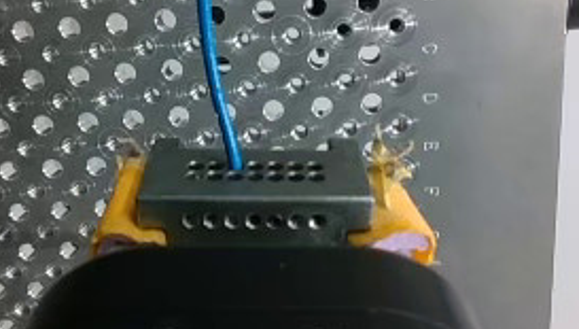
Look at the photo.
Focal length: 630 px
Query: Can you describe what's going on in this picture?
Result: A blue wire runs down to a dark grey block with rows of small holes, which sits in front of a metal panel covered in round holes. Yellow-orange material with frayed ends sticks out on both sides of the block, and a dark rounded shape fills the bottom of the view.
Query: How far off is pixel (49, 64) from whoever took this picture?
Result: About 26.1 cm.
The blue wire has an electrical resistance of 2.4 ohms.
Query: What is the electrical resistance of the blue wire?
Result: 2.4 ohms.
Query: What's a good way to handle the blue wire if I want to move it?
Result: Hold it gently and ease it straight out of the hole, without bending it sharply or yanking it.
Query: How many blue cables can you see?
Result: There is one blue cable.
